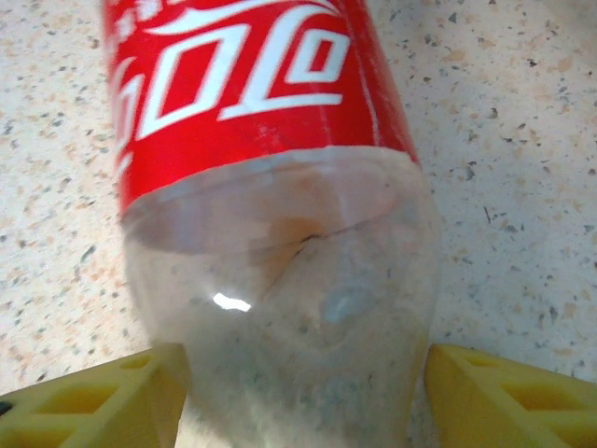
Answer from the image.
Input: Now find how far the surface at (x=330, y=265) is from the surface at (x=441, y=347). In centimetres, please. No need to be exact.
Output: 3 cm
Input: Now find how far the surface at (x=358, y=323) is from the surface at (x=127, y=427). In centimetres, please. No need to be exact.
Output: 6 cm
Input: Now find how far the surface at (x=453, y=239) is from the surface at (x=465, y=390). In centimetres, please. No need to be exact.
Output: 4 cm
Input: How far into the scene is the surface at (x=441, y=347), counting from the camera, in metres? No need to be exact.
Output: 0.09 m
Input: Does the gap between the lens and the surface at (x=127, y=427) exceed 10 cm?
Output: No
